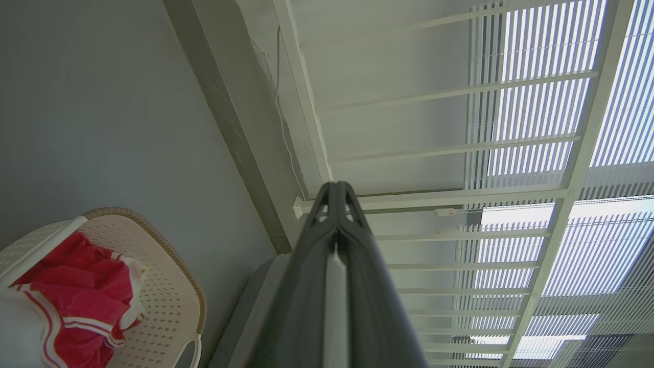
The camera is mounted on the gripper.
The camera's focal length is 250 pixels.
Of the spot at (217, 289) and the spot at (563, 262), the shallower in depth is the spot at (217, 289).
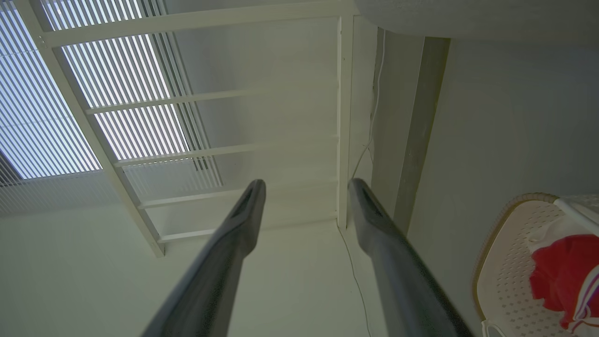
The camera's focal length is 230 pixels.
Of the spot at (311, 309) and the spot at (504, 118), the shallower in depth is the spot at (504, 118).
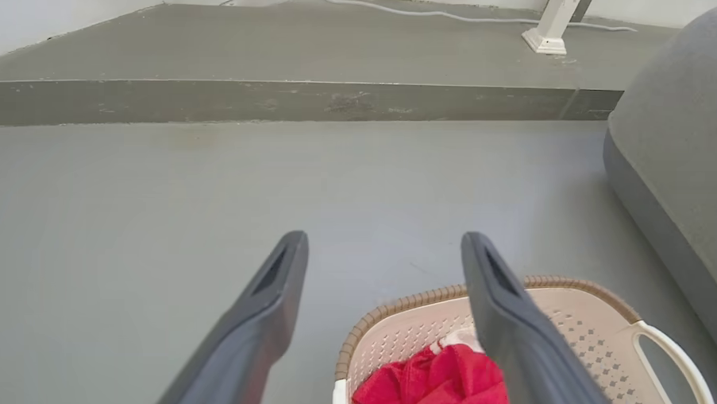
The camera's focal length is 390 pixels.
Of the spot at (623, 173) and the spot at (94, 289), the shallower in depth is the spot at (94, 289).
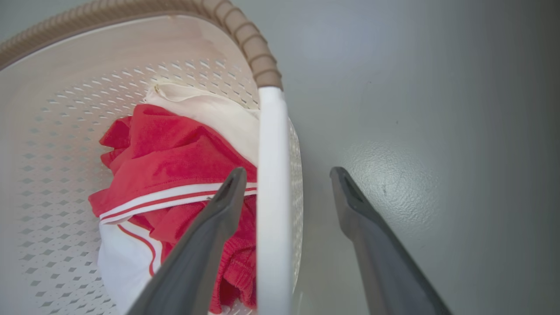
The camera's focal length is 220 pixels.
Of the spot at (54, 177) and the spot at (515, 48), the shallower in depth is the spot at (515, 48).
